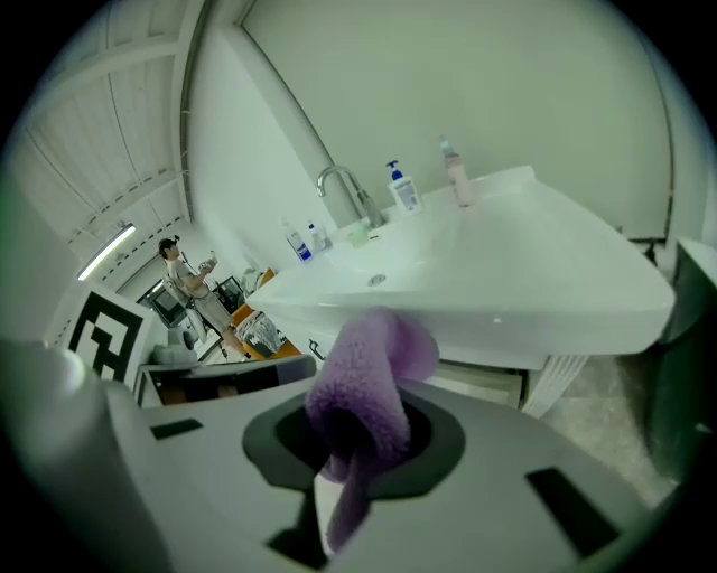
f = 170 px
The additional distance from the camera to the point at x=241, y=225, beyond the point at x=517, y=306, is 1.30 m.
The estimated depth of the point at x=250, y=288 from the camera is 1.75 m.
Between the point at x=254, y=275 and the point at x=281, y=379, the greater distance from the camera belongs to the point at x=254, y=275.
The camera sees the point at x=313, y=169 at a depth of 0.69 m.
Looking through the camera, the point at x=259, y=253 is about 1.54 m away.
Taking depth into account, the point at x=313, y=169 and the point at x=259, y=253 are 1.17 m apart.
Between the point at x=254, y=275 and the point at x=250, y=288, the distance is 0.15 m.
